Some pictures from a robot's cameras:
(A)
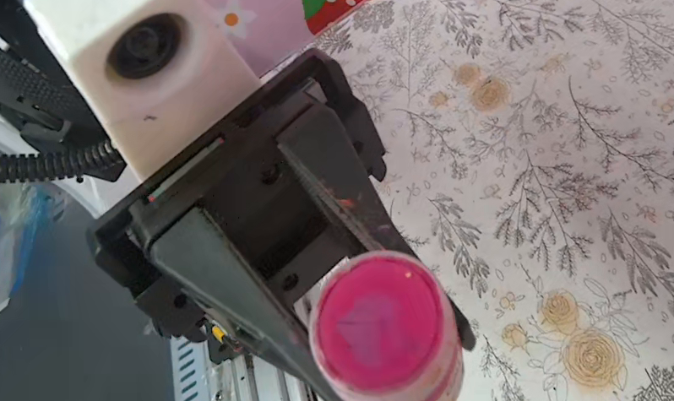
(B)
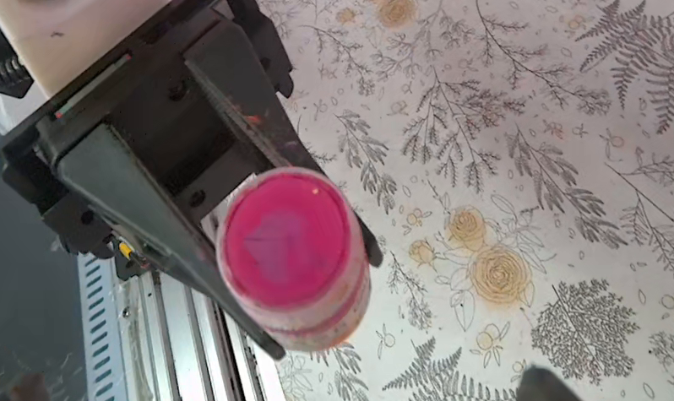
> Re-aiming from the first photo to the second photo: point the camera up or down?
Down.
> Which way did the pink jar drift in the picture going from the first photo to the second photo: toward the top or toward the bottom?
Toward the top.
